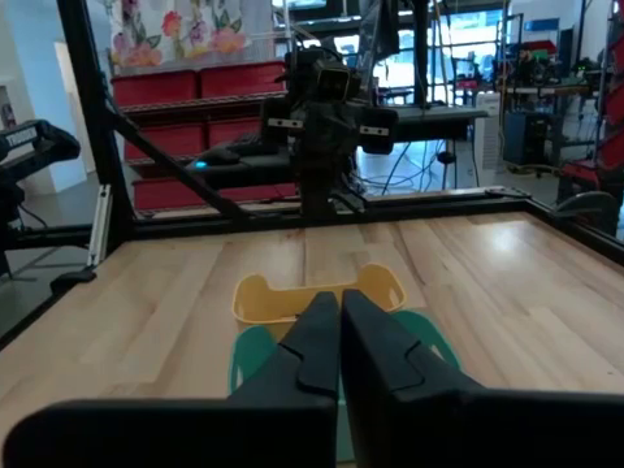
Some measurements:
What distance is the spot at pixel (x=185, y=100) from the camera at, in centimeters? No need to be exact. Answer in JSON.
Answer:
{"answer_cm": 243}
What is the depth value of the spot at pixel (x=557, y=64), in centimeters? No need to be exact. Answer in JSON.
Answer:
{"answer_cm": 437}
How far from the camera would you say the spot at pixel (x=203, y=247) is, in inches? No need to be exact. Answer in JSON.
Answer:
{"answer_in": 27}
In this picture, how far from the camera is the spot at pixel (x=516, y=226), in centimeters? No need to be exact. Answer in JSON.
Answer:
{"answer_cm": 69}
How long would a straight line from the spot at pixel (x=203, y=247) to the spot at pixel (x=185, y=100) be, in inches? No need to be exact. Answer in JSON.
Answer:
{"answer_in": 78}
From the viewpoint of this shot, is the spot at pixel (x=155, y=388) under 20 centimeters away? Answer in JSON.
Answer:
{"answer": false}
